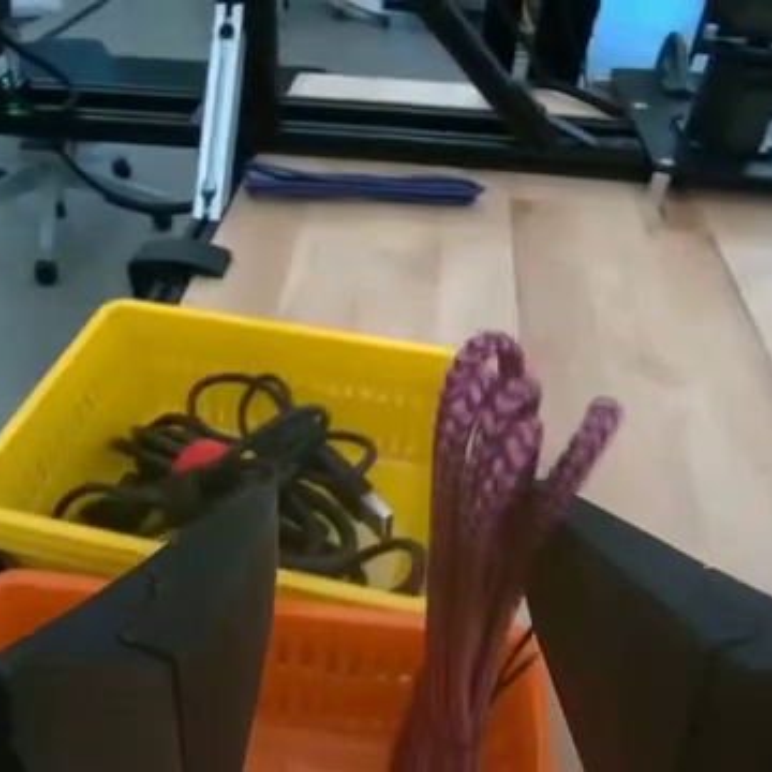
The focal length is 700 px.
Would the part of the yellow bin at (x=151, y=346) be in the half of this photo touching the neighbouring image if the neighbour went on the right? No
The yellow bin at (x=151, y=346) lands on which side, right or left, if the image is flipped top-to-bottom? Left
